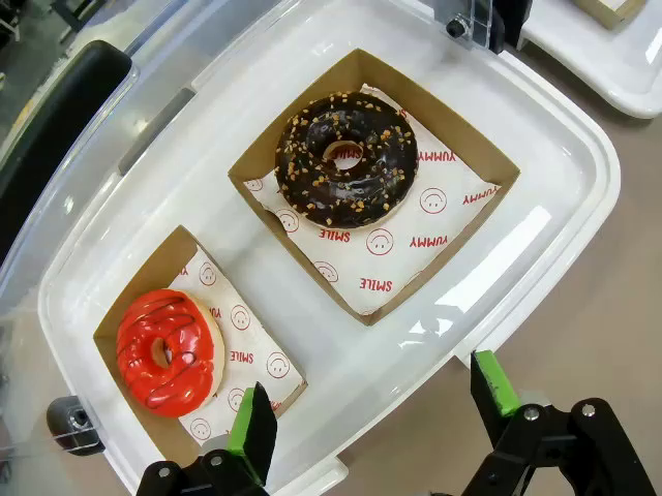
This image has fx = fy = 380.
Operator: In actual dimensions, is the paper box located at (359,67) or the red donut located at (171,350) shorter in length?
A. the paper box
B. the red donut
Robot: B
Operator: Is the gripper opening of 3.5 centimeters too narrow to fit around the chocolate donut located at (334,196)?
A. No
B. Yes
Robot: B
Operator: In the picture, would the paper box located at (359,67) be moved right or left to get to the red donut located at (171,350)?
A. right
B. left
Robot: B
